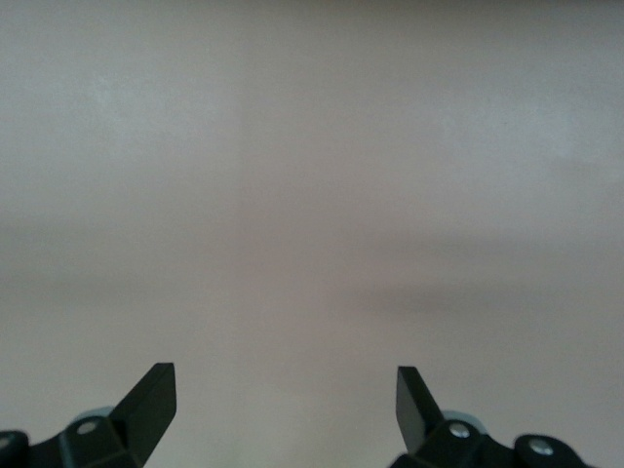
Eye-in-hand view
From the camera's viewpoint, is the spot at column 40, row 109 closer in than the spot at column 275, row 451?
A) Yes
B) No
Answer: A) Yes
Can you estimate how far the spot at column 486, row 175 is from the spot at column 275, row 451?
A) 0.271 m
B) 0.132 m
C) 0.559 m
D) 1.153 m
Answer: C) 0.559 m
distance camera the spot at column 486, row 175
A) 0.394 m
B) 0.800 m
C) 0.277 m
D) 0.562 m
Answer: D) 0.562 m
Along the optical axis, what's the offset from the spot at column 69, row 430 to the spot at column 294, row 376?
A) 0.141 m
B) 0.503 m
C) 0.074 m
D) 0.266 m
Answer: B) 0.503 m
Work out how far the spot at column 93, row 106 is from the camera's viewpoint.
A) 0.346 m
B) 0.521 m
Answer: B) 0.521 m
